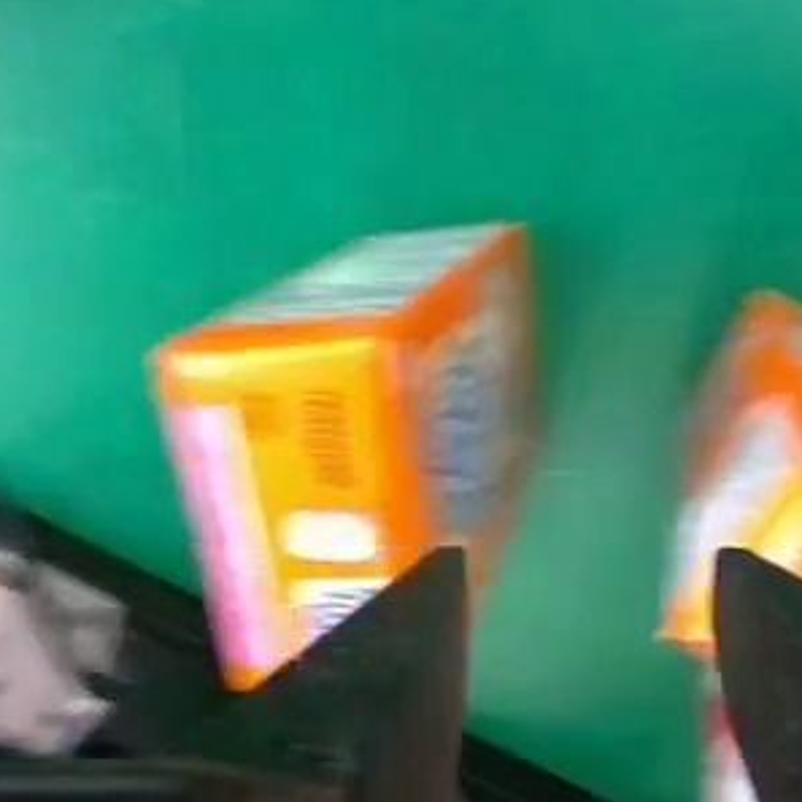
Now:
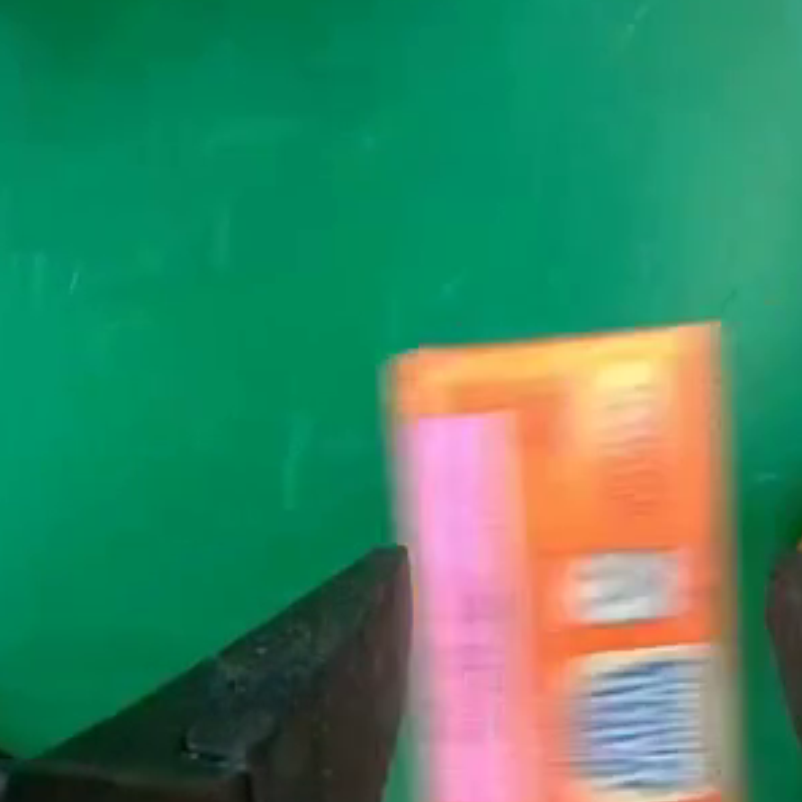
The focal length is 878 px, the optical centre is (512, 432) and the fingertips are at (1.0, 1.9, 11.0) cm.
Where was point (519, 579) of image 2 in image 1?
[257, 523]
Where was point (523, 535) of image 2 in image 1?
[255, 494]
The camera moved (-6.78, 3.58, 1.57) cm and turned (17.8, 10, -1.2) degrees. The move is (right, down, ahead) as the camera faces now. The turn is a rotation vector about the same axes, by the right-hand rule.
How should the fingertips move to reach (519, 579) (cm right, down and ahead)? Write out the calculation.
In image 1: (257, 523)
Lens distortion: small
With the camera's turn undone = (257, 523) rotated by (-17.8, -10, 1.2) degrees = (41, 829)
Disparity in x = 41 − 519 = -478 px
Pixels from centre = 41 − 512 = -471 px
Depth = (focal length × move right − pixels from centre × move ahead) / disparity = (878 × (-6.78) − (-471) × 1.57) / (-478) = (-5952.84 − (-739.47)) / (-478) = -5213.37 / (-478) = 10.9 cm
Right of the camera = (x − centre x) × depth / focal length = (519 − 512) × 10.9 / 878 = 0.1 cm
Down from the camera = (y − centre y) × depth / focal length = (579 − 432) × 10.9 / 878 = 1.8 cm
From the fingertips = (right, down, depth) − fingertips = (0.1, 1.8, 10.9) − (1.0, 1.9, 11.0) = (-0.9, -0.1, -0.1) cm
Between the fingers? yes
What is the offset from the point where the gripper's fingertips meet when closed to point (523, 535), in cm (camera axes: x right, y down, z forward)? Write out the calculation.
In image 1: (255, 494)
Lens distortion: small
With the camera's turn undone = (255, 494) rotated by (-17.8, -10, 1.2) degrees = (44, 792)
Disparity in x = 44 − 523 = -479 px
Pixels from centre = 44 − 512 = -468 px
Depth = (focal length × move right − pixels from centre × move ahead) / disparity = (878 × (-6.78) − (-468) × 1.57) / (-479) = (-5952.84 − (-734.76)) / (-479) = -5218.08 / (-479) = 10.9 cm
Right of the camera = (x − centre x) × depth / focal length = (523 − 512) × 10.9 / 878 = 0.1 cm
Down from the camera = (y − centre y) × depth / focal length = (535 − 432) × 10.9 / 878 = 1.3 cm
From the fingertips = (right, down, depth) − fingertips = (0.1, 1.3, 10.9) − (1.0, 1.9, 11.0) = (-0.9, -0.6, -0.1) cm
Between the fingers? yes
